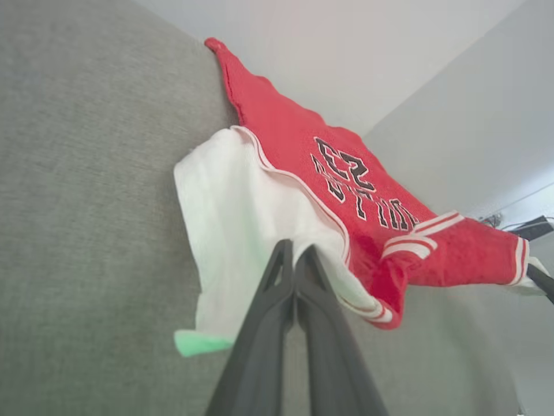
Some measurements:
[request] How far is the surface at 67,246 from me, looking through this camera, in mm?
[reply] The z-distance from the camera to the surface at 67,246 is 138mm.
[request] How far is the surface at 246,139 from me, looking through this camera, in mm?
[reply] The z-distance from the camera to the surface at 246,139 is 200mm.
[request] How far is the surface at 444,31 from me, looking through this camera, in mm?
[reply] The z-distance from the camera to the surface at 444,31 is 547mm.
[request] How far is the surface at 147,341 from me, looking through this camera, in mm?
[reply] The z-distance from the camera to the surface at 147,341 is 141mm.
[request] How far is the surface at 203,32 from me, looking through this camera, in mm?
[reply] The z-distance from the camera to the surface at 203,32 is 493mm.
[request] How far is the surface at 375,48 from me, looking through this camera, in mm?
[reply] The z-distance from the camera to the surface at 375,48 is 564mm.
